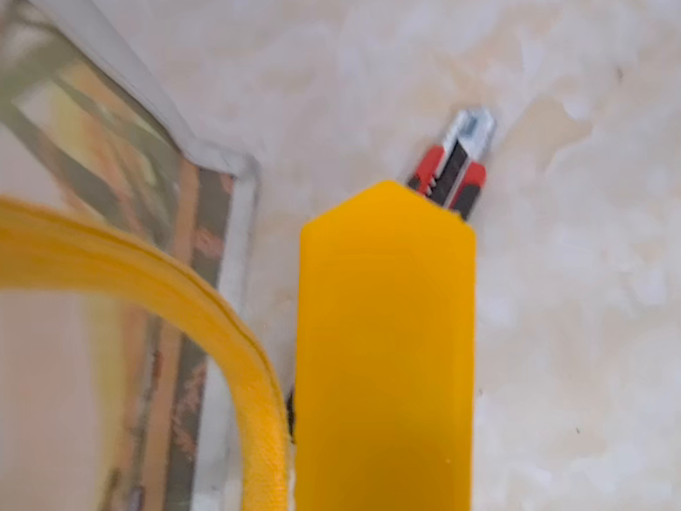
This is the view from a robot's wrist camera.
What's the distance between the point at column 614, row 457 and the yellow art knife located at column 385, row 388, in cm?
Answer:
approx 20.2 cm
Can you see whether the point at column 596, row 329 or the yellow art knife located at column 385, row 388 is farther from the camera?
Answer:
The point at column 596, row 329 is farther.
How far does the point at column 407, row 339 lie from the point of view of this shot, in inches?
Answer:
The point at column 407, row 339 sits about 3.0 in away.
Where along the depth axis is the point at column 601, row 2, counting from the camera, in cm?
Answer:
Roughly 28.3 cm.
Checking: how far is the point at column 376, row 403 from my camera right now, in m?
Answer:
0.075 m.
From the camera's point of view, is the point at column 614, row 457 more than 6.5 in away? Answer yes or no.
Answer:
Yes
